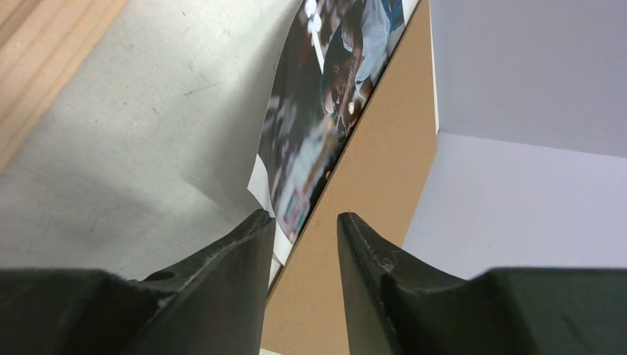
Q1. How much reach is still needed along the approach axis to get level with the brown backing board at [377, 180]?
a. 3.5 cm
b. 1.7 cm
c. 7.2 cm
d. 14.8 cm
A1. d.

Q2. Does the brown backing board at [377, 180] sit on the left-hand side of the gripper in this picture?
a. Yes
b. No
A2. b.

